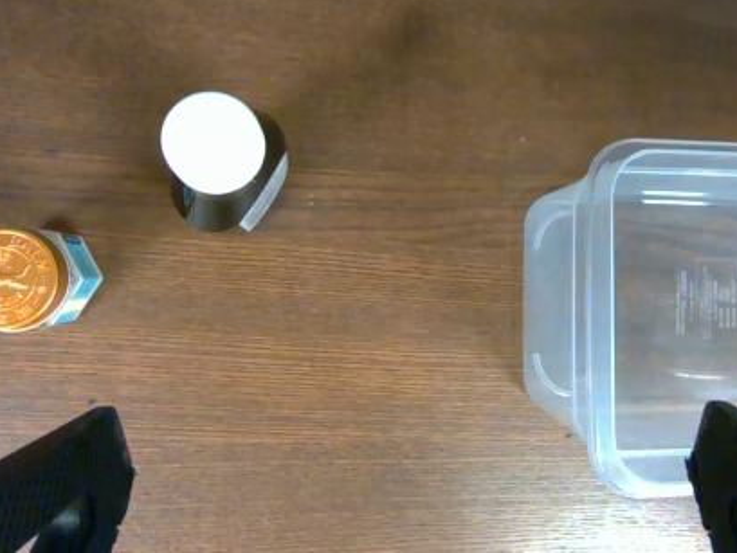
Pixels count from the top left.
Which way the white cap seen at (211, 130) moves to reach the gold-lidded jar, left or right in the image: left.
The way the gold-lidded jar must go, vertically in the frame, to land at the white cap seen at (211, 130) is up.
